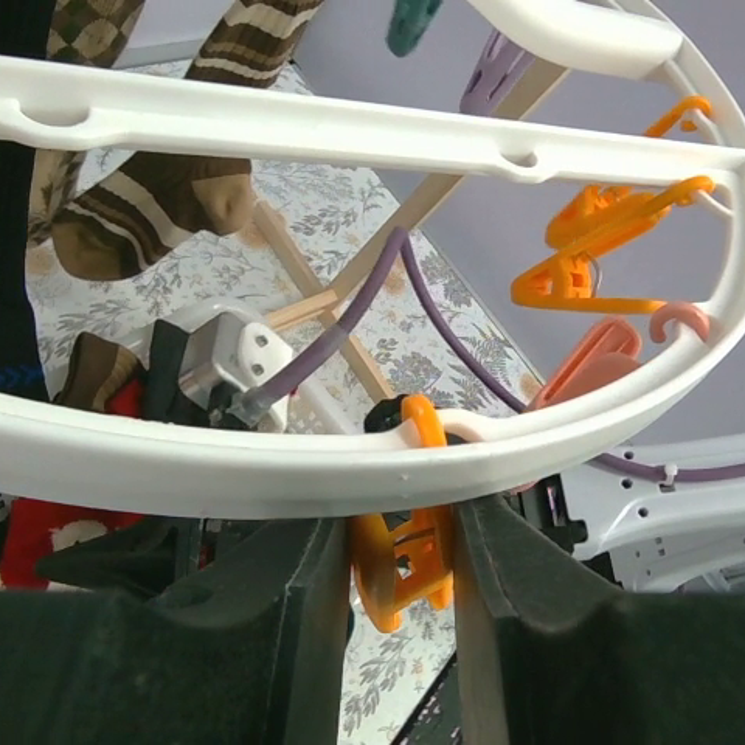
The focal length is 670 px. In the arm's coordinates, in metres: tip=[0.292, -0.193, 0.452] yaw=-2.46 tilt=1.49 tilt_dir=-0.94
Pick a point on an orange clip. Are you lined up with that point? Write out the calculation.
Orange clip: pixel (402, 561)
Spot straight below the gripper: (54, 710)
Error right in the picture ≈ -0.008 m (measured parallel to the ground, though from here the point appears right of the landing spot)
Error up in the picture ≈ -0.027 m (measured parallel to the ground, though from here the point appears above the landing spot)
Picture right, in the arm's axes = (cos(yaw), sin(yaw)) = (cos(-2.46), sin(-2.46)) = (-0.777, -0.630)
Picture up, in the arm's axes = (-sin(yaw), cos(yaw)) = (0.630, -0.777)
Move = error right × picture right + error up × picture up = -0.008 × (-0.777, -0.630) + (-0.027) × (0.630, -0.777) = (-0.011, 0.026) m
New position = tip + move = (0.292, -0.193) + (-0.011, 0.026) = (0.281, -0.167) m
Length of the move = √((-0.011)² + 0.026²) = 0.028 m
Lined up (within 0.02 m)? 0.028 ≥ 0.02, so no
